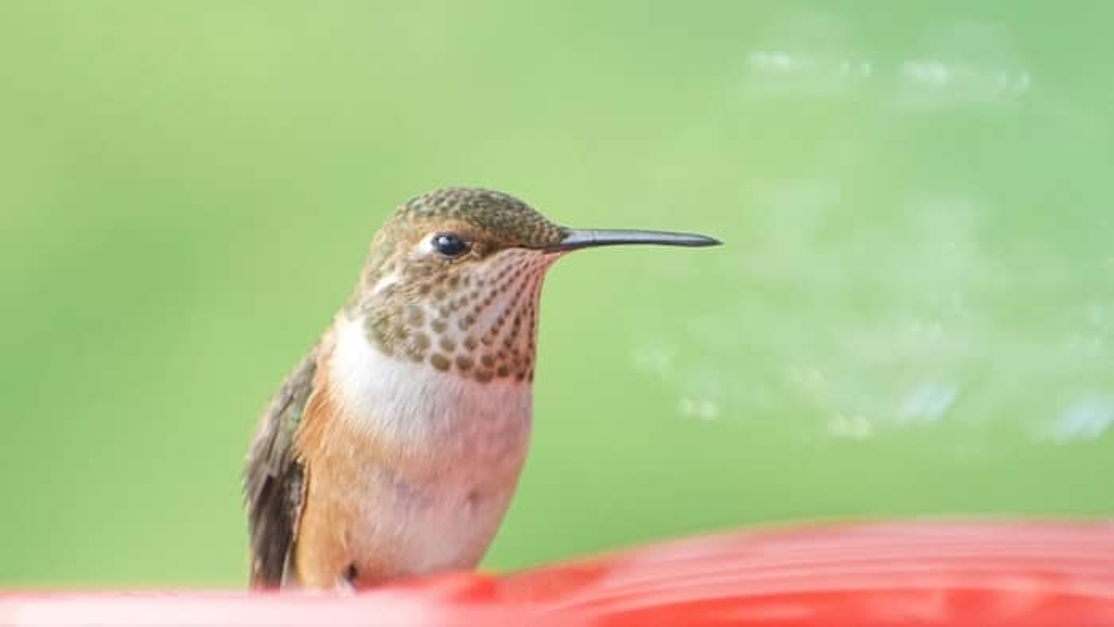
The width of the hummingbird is 2.5 cm.
